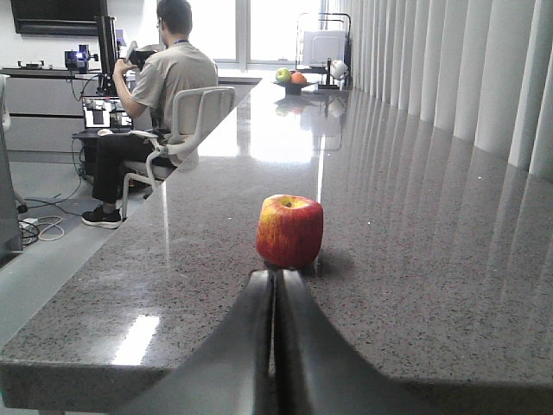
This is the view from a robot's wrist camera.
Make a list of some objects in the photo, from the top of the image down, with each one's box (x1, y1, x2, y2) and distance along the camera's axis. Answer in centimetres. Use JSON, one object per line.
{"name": "white chair", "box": [121, 86, 235, 220], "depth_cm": 225.6}
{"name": "red apple", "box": [256, 195, 323, 269], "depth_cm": 39.2}

